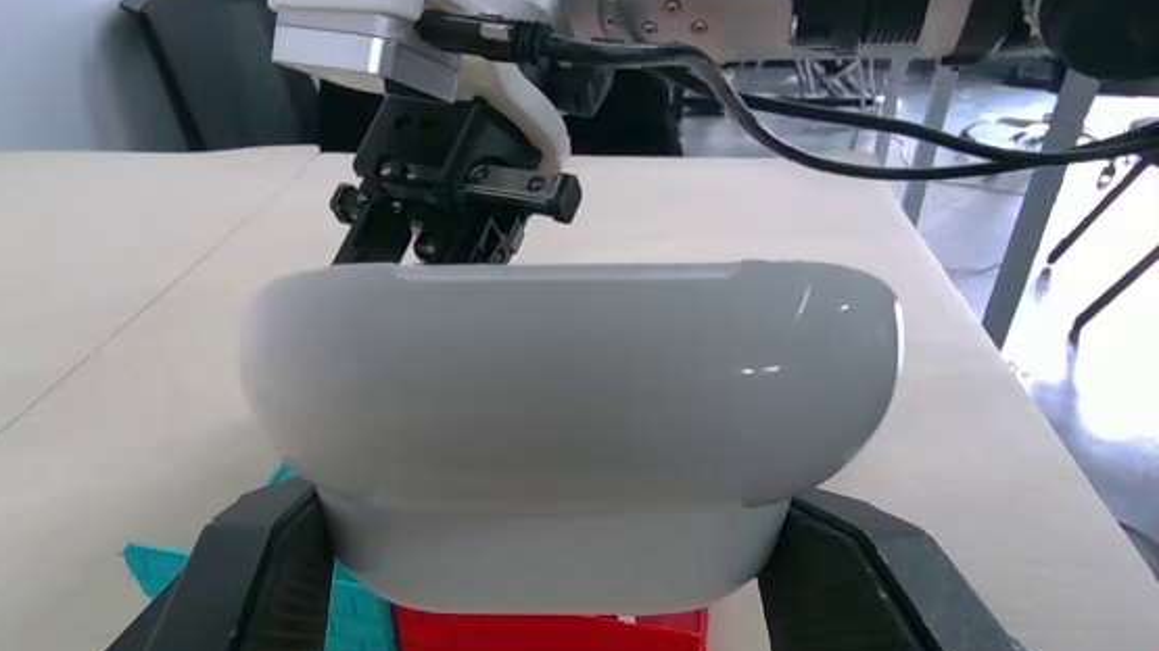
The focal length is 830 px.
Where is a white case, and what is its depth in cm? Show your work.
Pixel: (575, 437)
Edges: (271, 442), (870, 436)
Size in pixels = √((870 - 271)² + (442 - 436)²) = 599 px
Actual size ≈ 5.6 cm
Depth = focal length · actual size / size in pixels = 830 · 5.6 / 599 = 7.8 cm
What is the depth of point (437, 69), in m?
0.23
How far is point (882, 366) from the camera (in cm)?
7.4
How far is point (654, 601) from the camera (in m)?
0.09
